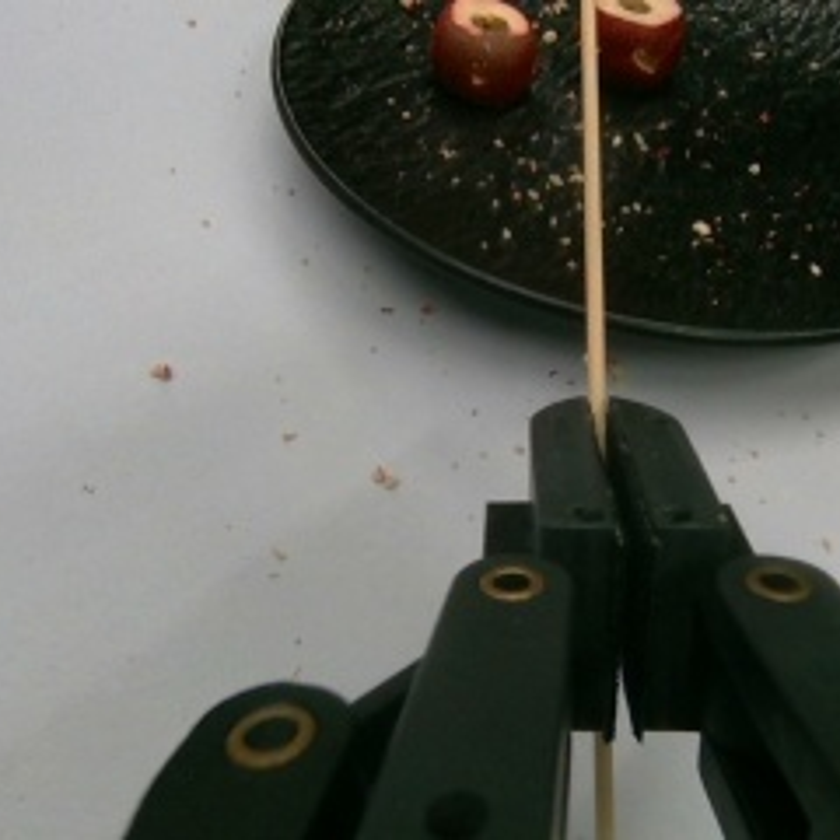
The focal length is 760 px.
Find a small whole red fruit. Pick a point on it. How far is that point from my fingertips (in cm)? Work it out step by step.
Where the fingertips would meet: pixel (583, 471), depth ≈ 11.4 cm
Small whole red fruit: pixel (484, 40), depth ≈ 20.1 cm
Ahead = object depth − fingertip depth = 20.1 − 11.4 = 8.7 cm
Right of the fingertips ≈ -1.9 cm
Down from the fingertips ≈ -10.8 cm
Total distance = √(ahead² + right² + down²) = √(8.7² + (-1.9)² + (-10.8)²) = 14.0 cm
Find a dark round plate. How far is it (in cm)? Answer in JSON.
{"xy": [824, 169], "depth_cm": 21.0}
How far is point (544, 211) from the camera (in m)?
0.18
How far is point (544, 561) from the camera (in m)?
0.07
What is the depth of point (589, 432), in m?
0.10
